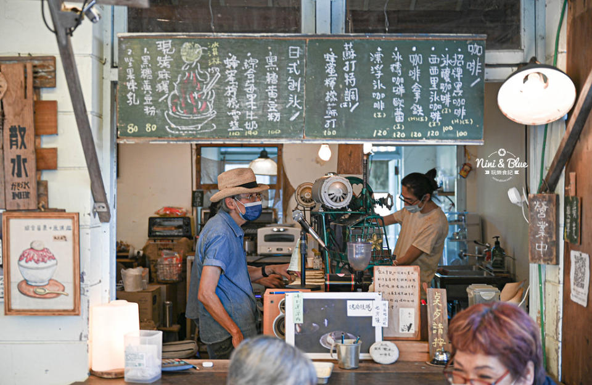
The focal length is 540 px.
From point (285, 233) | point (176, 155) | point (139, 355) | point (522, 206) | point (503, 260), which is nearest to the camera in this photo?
point (139, 355)

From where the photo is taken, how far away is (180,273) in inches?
277

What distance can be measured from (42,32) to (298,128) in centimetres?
140

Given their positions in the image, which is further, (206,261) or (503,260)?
(503,260)

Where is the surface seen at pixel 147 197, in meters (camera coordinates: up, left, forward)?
(-0.07, 2.33, 8.40)

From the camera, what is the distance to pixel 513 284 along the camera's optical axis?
3316 millimetres

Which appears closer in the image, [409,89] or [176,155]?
[409,89]

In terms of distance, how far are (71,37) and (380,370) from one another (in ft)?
7.63

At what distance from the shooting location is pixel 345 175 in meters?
5.81

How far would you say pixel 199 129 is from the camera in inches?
113

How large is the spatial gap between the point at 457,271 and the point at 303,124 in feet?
12.9

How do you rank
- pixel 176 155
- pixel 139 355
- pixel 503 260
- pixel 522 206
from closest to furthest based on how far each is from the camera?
pixel 139 355 → pixel 522 206 → pixel 503 260 → pixel 176 155

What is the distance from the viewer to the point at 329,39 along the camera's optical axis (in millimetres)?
2885

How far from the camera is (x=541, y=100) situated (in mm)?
2662

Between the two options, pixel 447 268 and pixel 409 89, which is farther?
pixel 447 268

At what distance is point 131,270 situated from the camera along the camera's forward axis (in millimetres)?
6172

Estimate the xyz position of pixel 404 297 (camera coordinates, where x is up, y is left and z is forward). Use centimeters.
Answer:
(-59, -62, 302)

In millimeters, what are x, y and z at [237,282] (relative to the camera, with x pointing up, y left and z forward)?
(-562, 369, 3354)

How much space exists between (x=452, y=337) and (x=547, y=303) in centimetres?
127

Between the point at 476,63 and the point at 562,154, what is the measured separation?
2.18ft

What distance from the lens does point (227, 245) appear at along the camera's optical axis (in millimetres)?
3281

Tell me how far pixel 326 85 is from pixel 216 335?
5.43 ft

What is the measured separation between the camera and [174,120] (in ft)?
9.49
